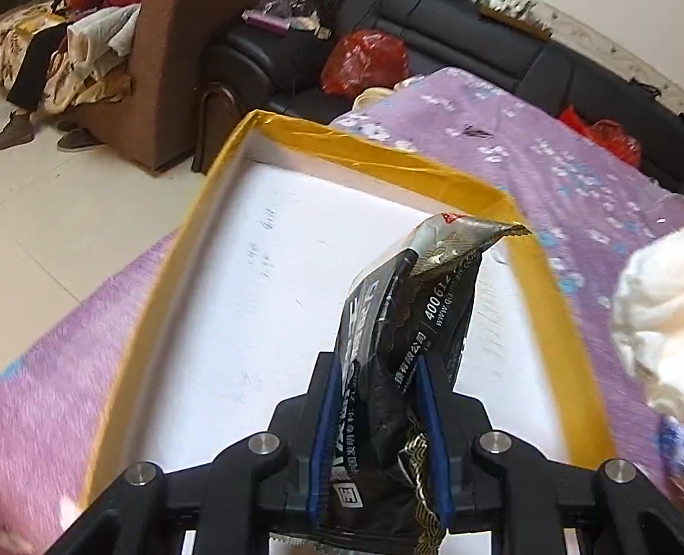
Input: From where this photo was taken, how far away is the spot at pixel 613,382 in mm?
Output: 268 millimetres.
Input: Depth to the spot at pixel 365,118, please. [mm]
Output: 414 millimetres.
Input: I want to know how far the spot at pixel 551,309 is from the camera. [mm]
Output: 257 millimetres.
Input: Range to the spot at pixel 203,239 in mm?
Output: 225 millimetres.
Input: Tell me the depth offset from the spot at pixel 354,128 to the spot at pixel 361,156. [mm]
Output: -84 millimetres.
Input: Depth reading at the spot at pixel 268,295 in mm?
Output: 225 millimetres.
